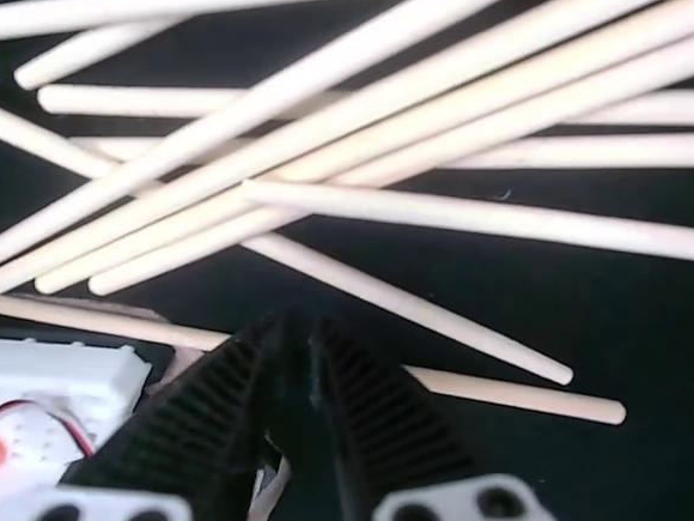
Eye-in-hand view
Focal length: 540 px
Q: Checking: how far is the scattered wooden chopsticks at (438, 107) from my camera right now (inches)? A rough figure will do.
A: Around 4 in
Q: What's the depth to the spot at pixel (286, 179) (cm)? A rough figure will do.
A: Around 11 cm
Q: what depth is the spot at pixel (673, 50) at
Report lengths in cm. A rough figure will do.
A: Around 9 cm
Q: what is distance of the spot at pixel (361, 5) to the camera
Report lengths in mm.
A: Around 101 mm
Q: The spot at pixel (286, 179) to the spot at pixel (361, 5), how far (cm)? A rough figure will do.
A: Around 4 cm
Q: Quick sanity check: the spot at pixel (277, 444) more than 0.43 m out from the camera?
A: No
